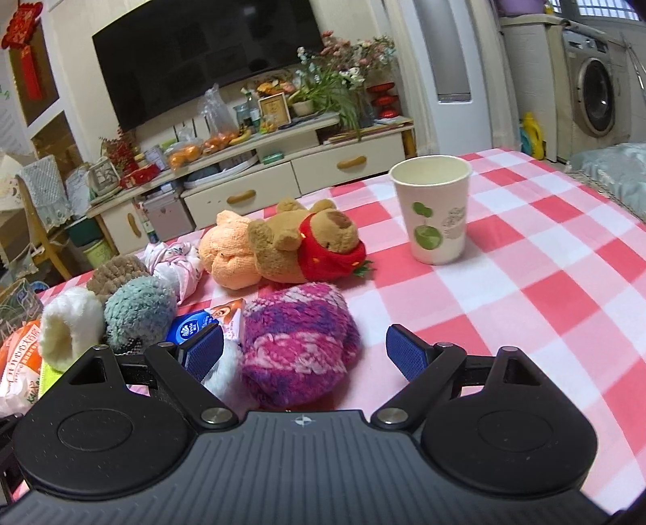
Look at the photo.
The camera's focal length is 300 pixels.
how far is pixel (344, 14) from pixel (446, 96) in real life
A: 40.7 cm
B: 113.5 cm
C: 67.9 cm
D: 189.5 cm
C: 67.9 cm

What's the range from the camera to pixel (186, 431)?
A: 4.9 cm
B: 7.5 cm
A: 4.9 cm

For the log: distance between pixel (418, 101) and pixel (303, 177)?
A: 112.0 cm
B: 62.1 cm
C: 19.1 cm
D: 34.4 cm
B: 62.1 cm

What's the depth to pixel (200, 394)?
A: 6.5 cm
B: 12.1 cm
A: 6.5 cm

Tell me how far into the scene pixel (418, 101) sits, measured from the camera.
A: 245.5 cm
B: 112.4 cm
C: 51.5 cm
B: 112.4 cm

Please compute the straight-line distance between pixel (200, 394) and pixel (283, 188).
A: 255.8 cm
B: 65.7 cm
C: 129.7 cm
C: 129.7 cm

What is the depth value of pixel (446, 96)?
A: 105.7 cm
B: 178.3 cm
A: 105.7 cm

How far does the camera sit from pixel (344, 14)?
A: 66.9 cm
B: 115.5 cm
B: 115.5 cm

